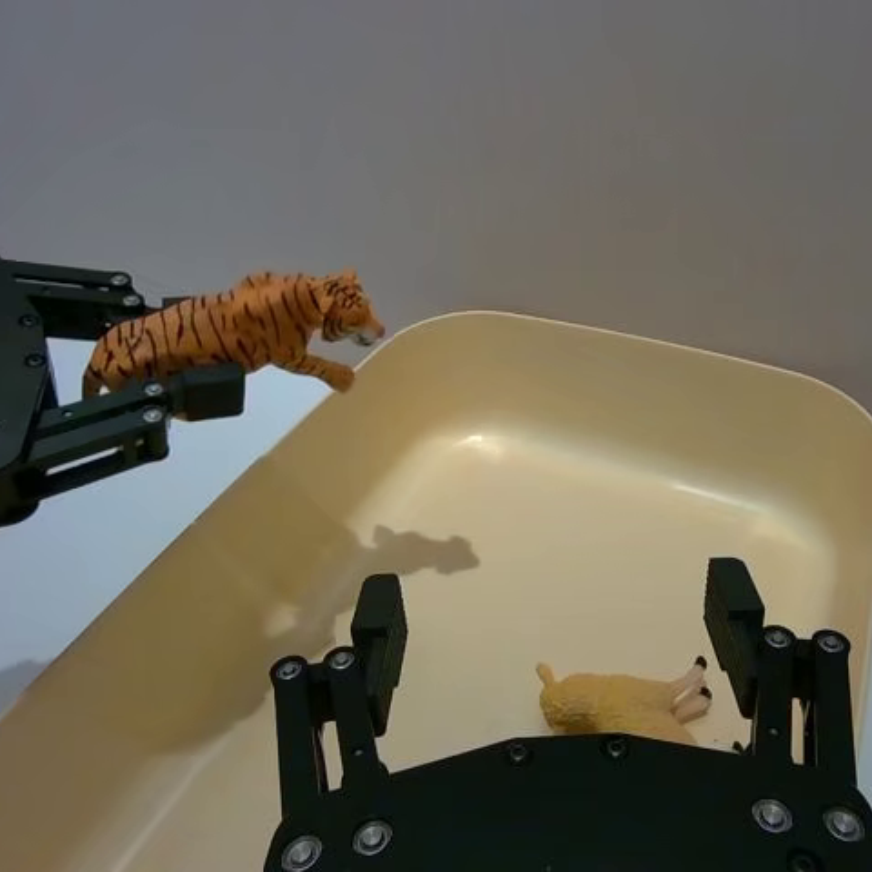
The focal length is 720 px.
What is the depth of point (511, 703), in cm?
30.6
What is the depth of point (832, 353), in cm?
30.6
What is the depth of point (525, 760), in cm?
11.1
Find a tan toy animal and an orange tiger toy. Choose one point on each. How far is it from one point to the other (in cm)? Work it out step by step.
Tan toy animal: at (582, 703), depth ~ 27.6 cm
Orange tiger toy: at (255, 326), depth ~ 22.5 cm
Offset across the image ~ 17.5 cm
Depth offset = 27.6 - 22.5 = 5.1 cm
Total distance = sqrt(offset across the image**2 + depth offset**2) = sqrt(17.5**2 + 5.1**2) = 18.2 cm
